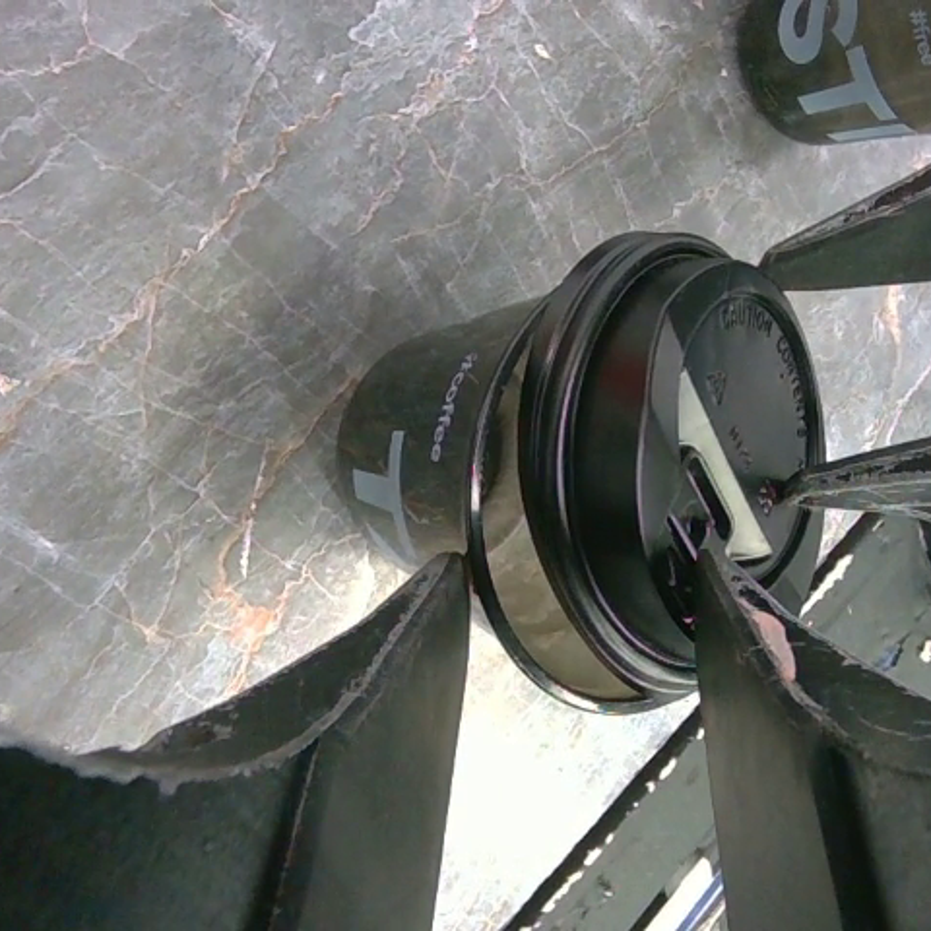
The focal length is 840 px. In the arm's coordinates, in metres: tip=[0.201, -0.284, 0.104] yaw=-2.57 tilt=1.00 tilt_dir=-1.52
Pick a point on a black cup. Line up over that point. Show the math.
Black cup: at (590, 421)
Going straight down, the gripper lands at: (578, 572)
Error right in the picture ≈ -0.003 m
Error up in the picture ≈ 0.027 m
Picture right, in the arm's axes = (cos(yaw), sin(yaw)) = (cos(-2.57), sin(-2.57)) = (-0.841, -0.541)
Picture up, in the arm's axes = (-sin(yaw), cos(yaw)) = (0.541, -0.841)
Move = error right · picture right + error up · picture up = -0.003 · (-0.841, -0.541) + 0.027 · (0.541, -0.841) = (0.017, -0.021) m
New position = tip + move = (0.201, -0.284) + (0.017, -0.021) = (0.218, -0.305) m
Length of the move = √(0.017² + (-0.021)²) = 0.027 m
Lined up before the move (within 0.02 m)? 0.027 ≥ 0.02, so no
